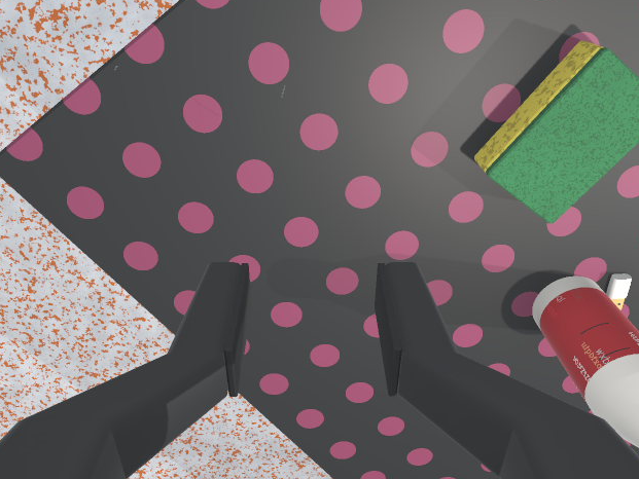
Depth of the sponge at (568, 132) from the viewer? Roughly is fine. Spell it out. twelve inches
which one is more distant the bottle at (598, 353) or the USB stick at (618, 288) the USB stick
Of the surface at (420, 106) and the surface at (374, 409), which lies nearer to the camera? the surface at (420, 106)
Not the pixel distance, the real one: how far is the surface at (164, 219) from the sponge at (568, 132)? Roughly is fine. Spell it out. ten inches
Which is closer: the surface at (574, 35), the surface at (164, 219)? the surface at (574, 35)
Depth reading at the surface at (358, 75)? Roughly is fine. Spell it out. thirteen inches
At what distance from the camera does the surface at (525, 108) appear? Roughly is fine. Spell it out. thirteen inches
